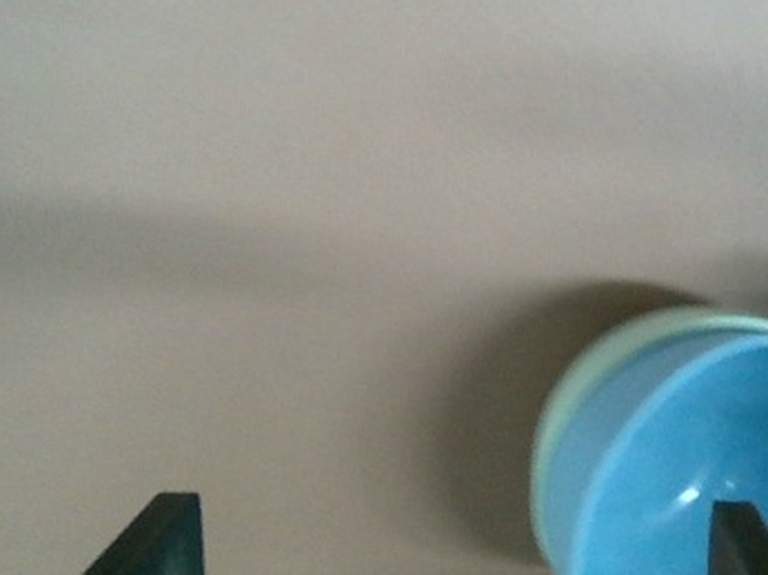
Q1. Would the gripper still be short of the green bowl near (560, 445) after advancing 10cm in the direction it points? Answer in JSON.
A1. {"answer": true}

